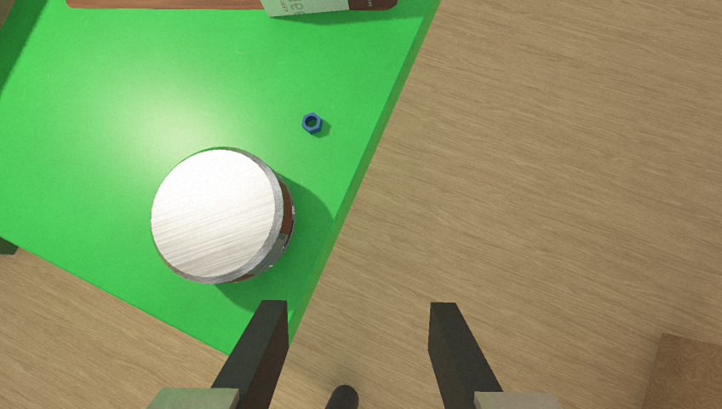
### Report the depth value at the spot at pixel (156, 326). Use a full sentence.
The distance from the camera to the spot at pixel (156, 326) comes out to 116.8 centimeters.

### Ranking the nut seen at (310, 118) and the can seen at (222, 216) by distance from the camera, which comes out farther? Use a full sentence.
Of the two, the nut seen at (310, 118) and the can seen at (222, 216), the farther is the nut.

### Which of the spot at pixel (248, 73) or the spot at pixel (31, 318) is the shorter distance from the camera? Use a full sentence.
For the spot at pixel (248, 73) versus the spot at pixel (31, 318), closer to the camera is the spot at pixel (248, 73).

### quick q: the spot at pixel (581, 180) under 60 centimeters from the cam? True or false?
False

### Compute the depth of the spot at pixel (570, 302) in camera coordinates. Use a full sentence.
In this image, the depth of the spot at pixel (570, 302) is roughly 105.9 centimeters.

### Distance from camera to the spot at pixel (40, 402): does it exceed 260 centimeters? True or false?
False

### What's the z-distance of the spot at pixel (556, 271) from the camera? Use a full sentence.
Seen from the camera, the spot at pixel (556, 271) lies at a depth of 108.1 centimeters.

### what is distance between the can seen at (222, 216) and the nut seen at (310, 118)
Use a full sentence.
As the crow flies, the can seen at (222, 216) to the nut seen at (310, 118) is 9.3 centimeters.

